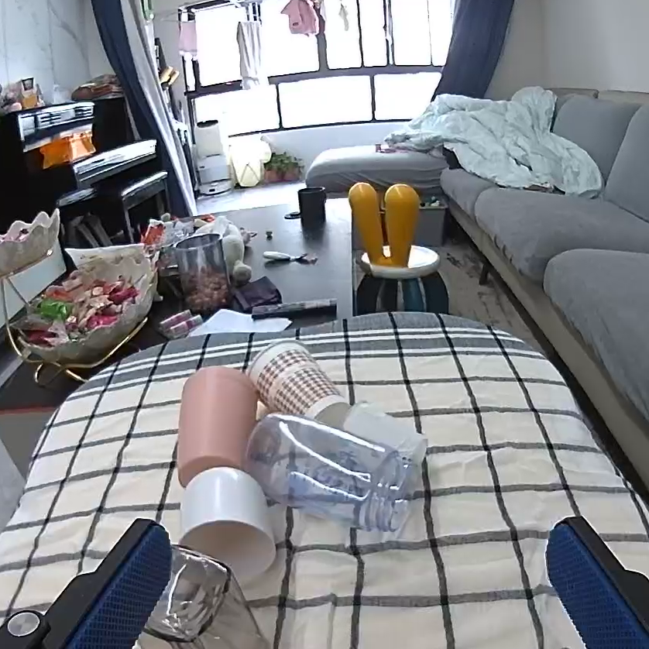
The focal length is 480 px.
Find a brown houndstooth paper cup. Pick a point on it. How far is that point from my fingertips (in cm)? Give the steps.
Where the fingertips would meet: pixel (362, 521), depth ≈ 12.9 cm
Brown houndstooth paper cup: pixel (284, 372), depth ≈ 43.5 cm
Ahead = object depth − fingertip depth = 43.5 − 12.9 = 30.6 cm
Right of the fingertips ≈ -6.9 cm
Down from the fingertips ≈ -5.3 cm
Straight-line distance = √(ahead² + right² + down²) = √(30.6² + (-6.9)² + (-5.3)²) = 31.8 cm
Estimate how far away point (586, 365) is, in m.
1.026
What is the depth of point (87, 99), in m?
2.464
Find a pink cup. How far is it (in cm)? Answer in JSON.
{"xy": [220, 396], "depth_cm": 40.2}
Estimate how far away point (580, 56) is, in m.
2.154
